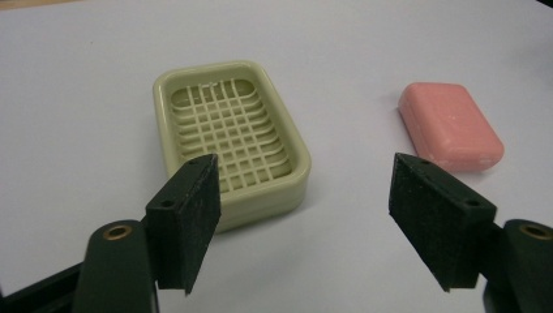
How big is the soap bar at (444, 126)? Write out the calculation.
Physical size: about 8.2 cm
Opposite edges: (415, 82), (474, 170)
Size in pixels = sqrt((474 - 415)^2 + (170 - 82)^2) = 106 px
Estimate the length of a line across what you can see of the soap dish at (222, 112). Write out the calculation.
Physical size: about 8.3 cm
Opposite edges: (164, 160), (292, 122)
Size in pixels = sqrt((292 - 164)^2 + (160 - 122)^2) = 134 px
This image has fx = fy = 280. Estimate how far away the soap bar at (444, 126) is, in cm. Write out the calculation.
Distance = focal length * physical size / size in pixels = 280 * 8.2 / 106 = 21.7 cm
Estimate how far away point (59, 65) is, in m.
0.252
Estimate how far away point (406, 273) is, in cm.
16.8
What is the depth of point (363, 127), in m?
0.238
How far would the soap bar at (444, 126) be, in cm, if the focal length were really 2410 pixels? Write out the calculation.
Distance = focal length * physical size / size in pixels = 2410 * 8.2 / 106 = 186.4 cm
